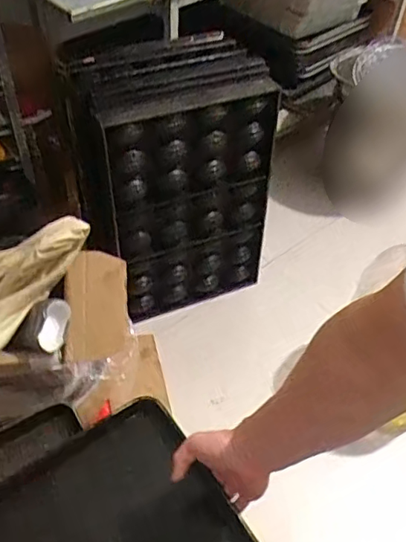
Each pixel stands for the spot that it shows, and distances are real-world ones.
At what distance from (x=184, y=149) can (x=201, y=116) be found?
0.083 m

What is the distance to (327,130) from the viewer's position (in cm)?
194.4

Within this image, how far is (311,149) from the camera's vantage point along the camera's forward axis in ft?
6.274

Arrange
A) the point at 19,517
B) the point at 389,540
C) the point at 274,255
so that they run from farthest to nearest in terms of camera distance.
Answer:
1. the point at 274,255
2. the point at 389,540
3. the point at 19,517

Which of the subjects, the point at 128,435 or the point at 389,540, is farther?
the point at 389,540

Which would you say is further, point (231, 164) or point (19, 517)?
point (231, 164)

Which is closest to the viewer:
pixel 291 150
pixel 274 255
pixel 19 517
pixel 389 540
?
pixel 19 517

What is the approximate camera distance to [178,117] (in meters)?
1.137

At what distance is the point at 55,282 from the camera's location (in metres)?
0.908

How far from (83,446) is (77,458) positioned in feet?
0.060

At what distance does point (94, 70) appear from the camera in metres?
1.200

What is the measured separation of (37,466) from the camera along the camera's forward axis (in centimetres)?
76.3

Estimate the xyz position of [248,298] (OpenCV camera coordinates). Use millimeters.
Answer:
(135, 81, 1635)

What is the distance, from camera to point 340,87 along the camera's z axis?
1.807 meters

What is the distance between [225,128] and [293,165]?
69.7 cm

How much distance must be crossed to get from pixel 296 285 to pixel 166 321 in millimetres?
444

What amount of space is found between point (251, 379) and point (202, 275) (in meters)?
0.400

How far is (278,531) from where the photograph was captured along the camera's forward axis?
1.188 meters

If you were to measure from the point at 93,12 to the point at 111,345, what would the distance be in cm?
69.9

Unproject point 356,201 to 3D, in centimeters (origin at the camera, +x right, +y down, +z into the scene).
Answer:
(58.6, -26.7, 212.6)

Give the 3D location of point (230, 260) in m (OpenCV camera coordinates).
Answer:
(0.074, -0.028, 1.508)

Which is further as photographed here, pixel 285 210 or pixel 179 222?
pixel 285 210

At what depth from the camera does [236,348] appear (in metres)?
1.657
